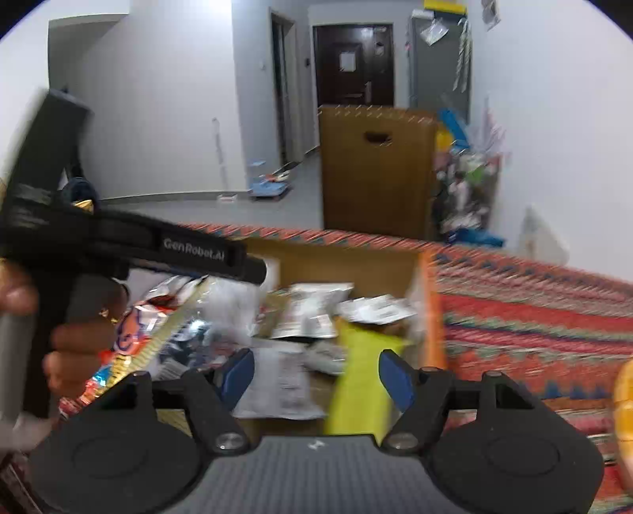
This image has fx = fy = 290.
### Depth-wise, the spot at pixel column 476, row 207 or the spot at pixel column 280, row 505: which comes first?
the spot at pixel column 280, row 505

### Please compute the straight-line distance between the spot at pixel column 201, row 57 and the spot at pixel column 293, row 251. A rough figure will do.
approximately 276cm

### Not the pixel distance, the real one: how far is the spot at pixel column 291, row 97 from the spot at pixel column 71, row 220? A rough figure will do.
approximately 391cm

